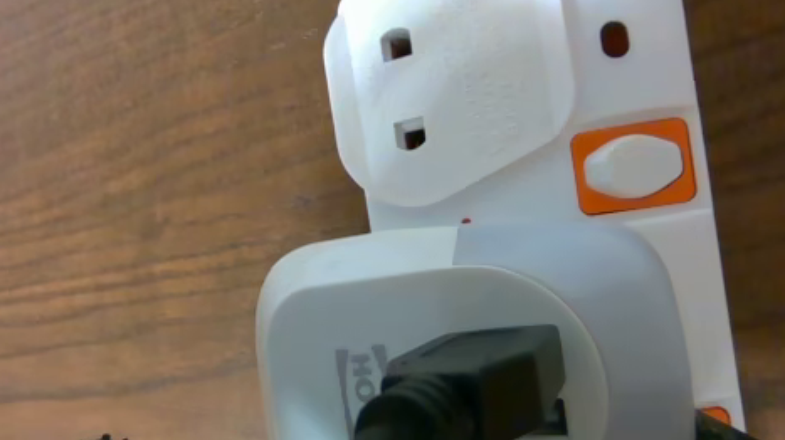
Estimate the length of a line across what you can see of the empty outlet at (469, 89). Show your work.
True size ≈ 4.8 cm
Edges: (330, 89), (574, 89)
Apparent size = 574 − 330 = 244 px
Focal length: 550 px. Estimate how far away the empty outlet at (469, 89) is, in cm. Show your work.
Distance from the camera = focal length × true size ÷ apparent size = 550 × 4.8 ÷ 244 = 10.8 cm
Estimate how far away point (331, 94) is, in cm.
11.4
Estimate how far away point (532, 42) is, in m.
0.098
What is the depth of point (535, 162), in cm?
10.2
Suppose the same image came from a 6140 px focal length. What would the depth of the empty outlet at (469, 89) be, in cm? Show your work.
Distance from the camera = focal length × true size ÷ apparent size = 6140 × 4.8 ÷ 244 = 120.8 cm
